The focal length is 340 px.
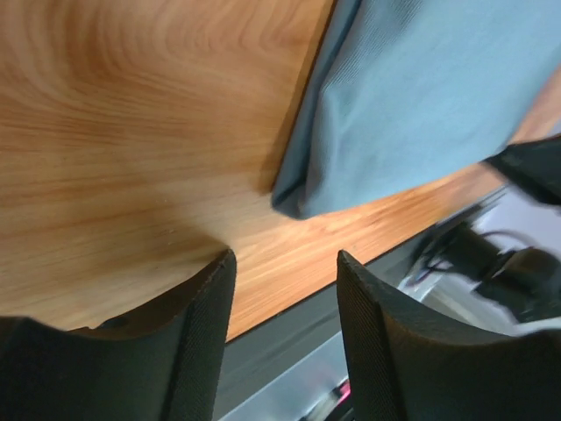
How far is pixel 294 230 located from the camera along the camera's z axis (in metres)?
0.177

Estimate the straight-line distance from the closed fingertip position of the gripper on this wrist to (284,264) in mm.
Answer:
46

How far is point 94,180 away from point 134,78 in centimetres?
2.8

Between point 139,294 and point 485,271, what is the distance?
0.430 m

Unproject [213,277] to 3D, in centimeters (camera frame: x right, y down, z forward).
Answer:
(-2.4, 2.1, 11.1)

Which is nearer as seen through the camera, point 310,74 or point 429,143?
point 310,74

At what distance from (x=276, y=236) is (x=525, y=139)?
1.484ft

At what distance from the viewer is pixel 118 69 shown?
75 mm

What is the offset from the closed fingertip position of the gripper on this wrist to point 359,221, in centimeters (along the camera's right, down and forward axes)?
(5.1, -1.5, 8.3)

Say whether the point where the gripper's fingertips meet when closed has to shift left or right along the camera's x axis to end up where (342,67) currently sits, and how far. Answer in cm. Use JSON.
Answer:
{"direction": "right", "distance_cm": 1.9}

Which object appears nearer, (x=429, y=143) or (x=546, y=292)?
(x=429, y=143)

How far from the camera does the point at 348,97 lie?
0.379ft

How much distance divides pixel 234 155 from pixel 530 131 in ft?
1.613

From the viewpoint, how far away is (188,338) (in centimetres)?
8.2

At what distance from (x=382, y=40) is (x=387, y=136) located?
0.186ft

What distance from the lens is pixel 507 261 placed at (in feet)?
1.358

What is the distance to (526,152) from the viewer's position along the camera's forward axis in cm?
26.5

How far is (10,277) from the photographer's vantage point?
8.8 centimetres

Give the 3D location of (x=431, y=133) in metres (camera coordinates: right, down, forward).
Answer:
(0.077, -0.042, 0.181)

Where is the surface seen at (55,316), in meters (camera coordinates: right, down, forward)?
(-0.072, 0.032, 0.106)

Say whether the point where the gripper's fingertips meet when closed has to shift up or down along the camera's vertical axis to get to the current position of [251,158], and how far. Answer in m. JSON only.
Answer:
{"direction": "up", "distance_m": 0.040}

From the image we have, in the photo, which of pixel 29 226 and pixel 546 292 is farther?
pixel 546 292

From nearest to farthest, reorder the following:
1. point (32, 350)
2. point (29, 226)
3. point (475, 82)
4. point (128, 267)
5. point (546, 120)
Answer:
point (32, 350), point (29, 226), point (128, 267), point (475, 82), point (546, 120)

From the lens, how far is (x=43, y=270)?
0.093m

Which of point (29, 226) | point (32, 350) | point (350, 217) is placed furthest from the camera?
point (350, 217)

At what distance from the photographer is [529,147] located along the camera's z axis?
26.5cm
